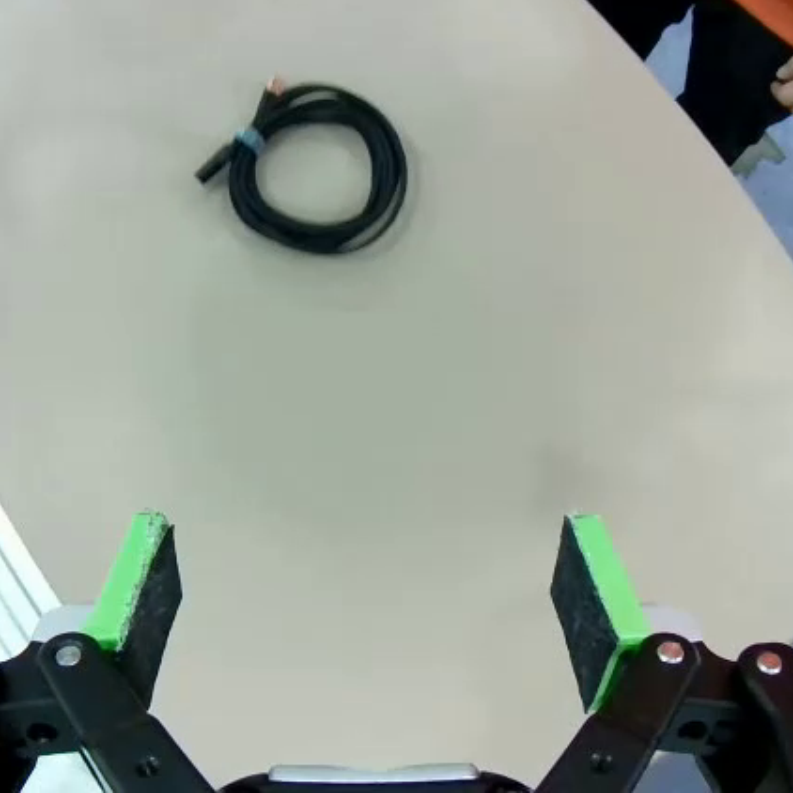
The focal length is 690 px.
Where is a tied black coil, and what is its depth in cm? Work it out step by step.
Position in the image: (301, 106)
Edges: (263, 236), (372, 104)
Apparent span = √((372 - 263)² + (236 - 104)²) = 171 px
True span ≈ 12.0 cm
Distance = focal length × true span / apparent span = 690 × 12.0 / 171 = 48.4 cm
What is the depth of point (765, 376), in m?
0.452
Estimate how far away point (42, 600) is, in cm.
58.7
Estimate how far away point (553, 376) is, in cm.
45.6
